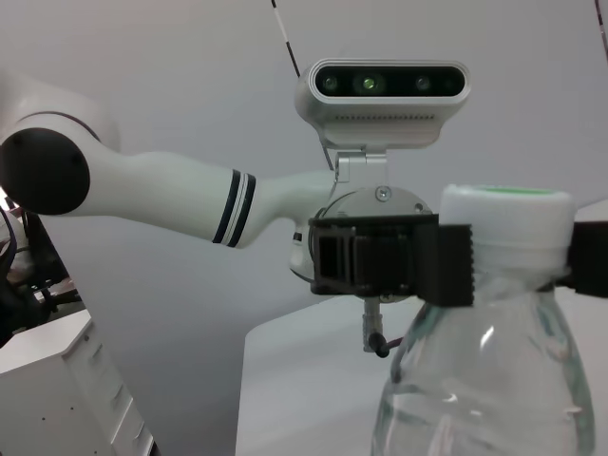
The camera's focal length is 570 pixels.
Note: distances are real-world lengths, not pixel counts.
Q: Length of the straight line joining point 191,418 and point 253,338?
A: 198 mm
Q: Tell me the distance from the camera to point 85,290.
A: 833 mm
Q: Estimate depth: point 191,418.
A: 905 mm
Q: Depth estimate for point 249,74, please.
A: 778 mm
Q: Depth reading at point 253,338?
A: 815 mm
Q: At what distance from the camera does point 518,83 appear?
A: 801 mm
